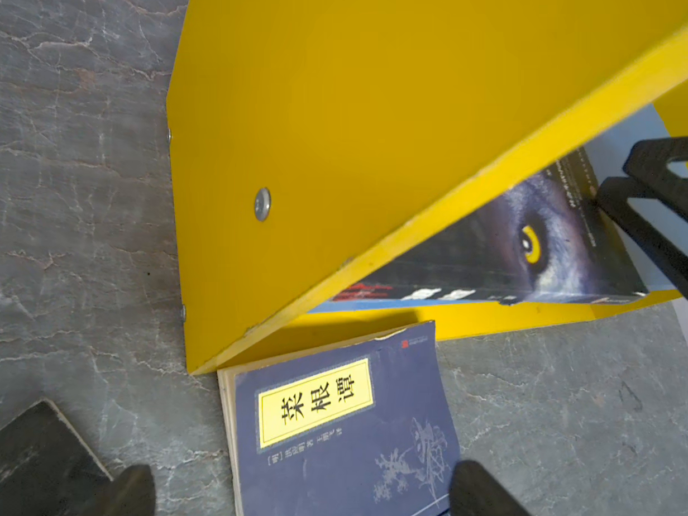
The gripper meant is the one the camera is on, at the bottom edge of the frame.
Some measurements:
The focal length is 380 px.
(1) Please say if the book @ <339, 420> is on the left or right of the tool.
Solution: Should be right.
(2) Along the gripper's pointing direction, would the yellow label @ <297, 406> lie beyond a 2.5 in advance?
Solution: Yes.
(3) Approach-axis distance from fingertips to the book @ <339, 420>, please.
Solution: I'd say 12.1 cm.
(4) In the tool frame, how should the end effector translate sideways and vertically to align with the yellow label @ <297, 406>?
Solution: The gripper should go 0.4 cm to the right and 8.5 cm down.
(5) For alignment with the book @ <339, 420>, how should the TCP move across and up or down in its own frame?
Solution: Aligning the claw with the book @ <339, 420> in the gripper's own frame takes 3.2 cm to the right and 10.6 cm down.
